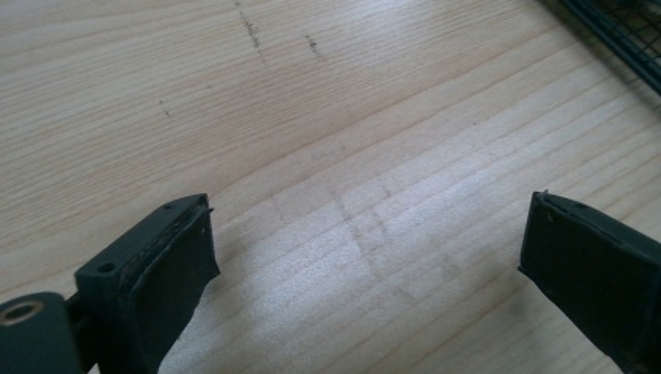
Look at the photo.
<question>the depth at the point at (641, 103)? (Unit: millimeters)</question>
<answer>128 millimeters</answer>
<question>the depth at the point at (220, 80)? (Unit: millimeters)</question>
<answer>135 millimeters</answer>
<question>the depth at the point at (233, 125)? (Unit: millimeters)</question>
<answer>127 millimeters</answer>
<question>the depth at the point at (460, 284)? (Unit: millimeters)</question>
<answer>103 millimeters</answer>
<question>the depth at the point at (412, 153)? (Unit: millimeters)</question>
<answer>121 millimeters</answer>
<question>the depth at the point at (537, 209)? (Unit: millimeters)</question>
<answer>83 millimeters</answer>
